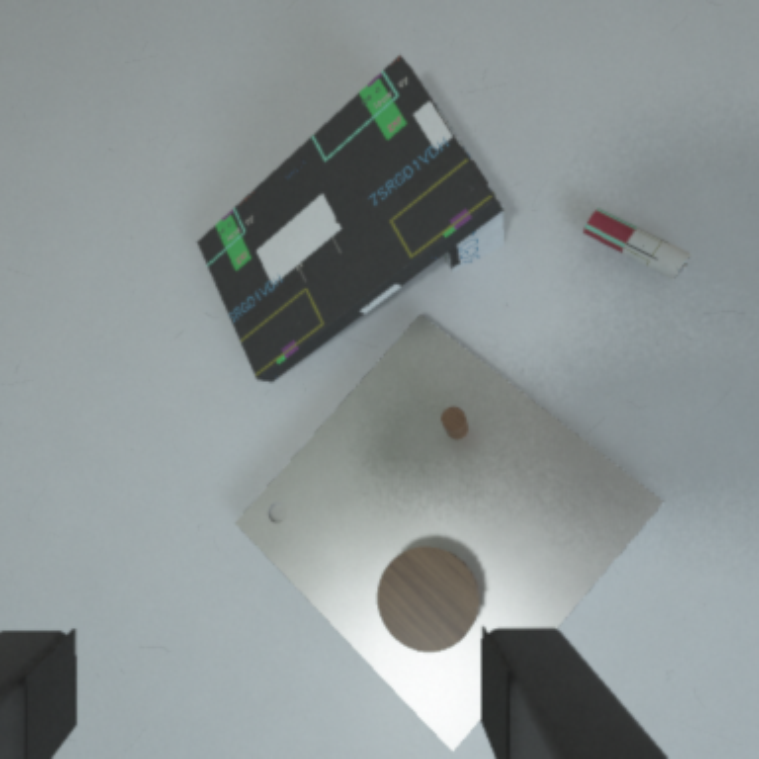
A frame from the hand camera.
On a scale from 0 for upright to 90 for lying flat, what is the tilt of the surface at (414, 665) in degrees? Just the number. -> 90
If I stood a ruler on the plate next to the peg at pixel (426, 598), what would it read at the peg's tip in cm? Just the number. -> 2.2
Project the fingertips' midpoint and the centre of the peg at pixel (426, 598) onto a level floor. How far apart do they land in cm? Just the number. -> 0.4
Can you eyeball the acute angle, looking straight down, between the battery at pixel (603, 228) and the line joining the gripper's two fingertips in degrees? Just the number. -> 38
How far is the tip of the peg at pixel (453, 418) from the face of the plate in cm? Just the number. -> 2.2
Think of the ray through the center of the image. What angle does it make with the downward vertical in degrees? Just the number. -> 19
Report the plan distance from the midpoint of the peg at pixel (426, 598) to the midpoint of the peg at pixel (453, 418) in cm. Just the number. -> 8.0
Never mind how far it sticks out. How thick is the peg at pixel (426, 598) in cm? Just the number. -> 4.4
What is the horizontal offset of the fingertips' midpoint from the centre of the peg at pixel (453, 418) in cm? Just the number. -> 8.4
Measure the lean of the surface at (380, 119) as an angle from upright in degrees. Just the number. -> 70
